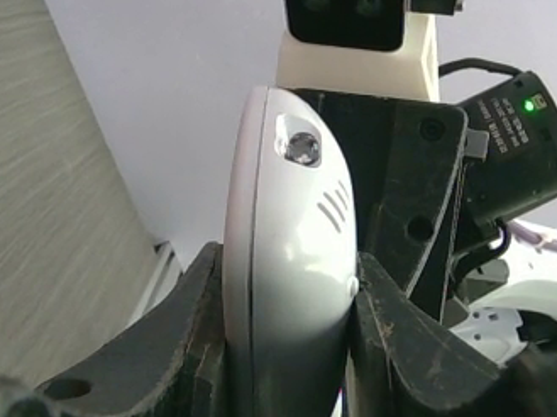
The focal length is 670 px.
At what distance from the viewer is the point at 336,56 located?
0.24 m

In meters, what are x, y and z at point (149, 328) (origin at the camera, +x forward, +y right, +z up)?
(0.098, -0.019, -0.017)

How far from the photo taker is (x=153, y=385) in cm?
7.5

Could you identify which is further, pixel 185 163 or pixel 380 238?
pixel 185 163

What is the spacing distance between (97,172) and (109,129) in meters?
0.10

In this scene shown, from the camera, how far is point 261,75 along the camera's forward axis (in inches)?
29.74

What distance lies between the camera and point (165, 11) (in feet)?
2.40

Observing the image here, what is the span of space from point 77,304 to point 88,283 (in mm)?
35

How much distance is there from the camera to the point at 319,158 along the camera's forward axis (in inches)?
3.95

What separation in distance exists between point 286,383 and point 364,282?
1.10 inches

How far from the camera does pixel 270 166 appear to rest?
0.10m

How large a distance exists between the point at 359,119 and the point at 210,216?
611mm

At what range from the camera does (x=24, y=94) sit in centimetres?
57.8

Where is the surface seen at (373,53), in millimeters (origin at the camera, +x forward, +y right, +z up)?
(232, 34, 55)

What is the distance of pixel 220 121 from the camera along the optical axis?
77.3cm

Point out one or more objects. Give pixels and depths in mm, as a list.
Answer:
- remote control (292, 261): 91 mm

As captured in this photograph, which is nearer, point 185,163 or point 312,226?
point 312,226
